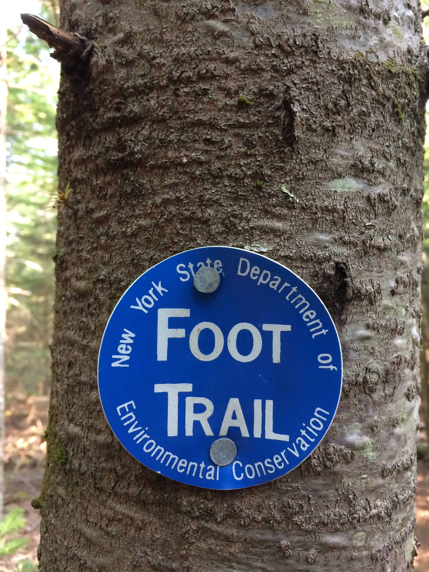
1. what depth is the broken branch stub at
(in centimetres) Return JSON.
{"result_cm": 23.6}
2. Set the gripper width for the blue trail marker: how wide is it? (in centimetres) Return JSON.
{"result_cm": 9.7}
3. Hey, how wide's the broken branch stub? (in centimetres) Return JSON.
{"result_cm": 1.3}
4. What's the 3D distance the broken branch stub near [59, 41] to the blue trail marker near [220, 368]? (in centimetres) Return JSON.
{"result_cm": 15.8}
